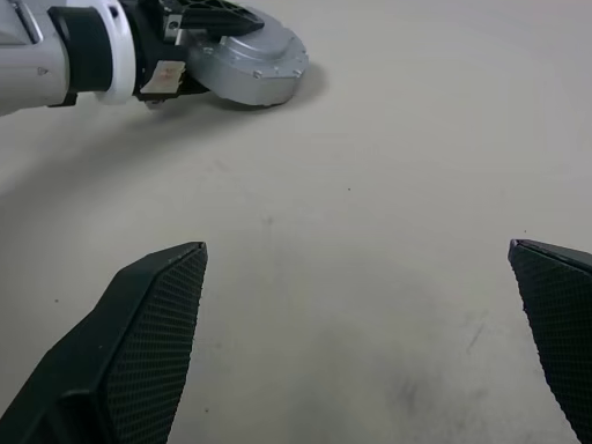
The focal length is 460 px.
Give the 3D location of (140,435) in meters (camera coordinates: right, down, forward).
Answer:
(-0.023, 0.031, 0.068)

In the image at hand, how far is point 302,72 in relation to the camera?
320 millimetres

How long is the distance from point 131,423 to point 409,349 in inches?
5.16

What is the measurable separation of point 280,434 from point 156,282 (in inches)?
4.27

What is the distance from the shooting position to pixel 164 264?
83mm

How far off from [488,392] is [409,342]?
0.104 feet

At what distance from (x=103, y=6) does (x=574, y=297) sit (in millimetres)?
276

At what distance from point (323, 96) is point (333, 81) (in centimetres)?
2.5

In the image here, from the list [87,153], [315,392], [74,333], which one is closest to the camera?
[74,333]

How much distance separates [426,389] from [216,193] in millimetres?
163

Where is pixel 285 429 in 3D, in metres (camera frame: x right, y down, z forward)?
(-0.004, 0.073, 0.163)

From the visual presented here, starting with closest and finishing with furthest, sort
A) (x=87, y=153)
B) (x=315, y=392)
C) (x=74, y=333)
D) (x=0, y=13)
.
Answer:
(x=74, y=333) → (x=315, y=392) → (x=0, y=13) → (x=87, y=153)

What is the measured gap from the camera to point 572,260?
81mm

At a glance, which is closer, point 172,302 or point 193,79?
point 172,302

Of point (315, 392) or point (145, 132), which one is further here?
point (145, 132)

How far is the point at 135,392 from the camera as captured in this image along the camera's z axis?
6.7cm

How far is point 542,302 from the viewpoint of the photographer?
3.51 inches

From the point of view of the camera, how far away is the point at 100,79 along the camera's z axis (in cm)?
26.8

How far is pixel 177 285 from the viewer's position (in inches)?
3.37

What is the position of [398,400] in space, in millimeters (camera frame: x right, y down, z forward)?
(37, 64, 166)

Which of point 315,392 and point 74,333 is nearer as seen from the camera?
point 74,333

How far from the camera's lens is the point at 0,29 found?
22.8cm

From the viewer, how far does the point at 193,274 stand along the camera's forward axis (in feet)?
0.316
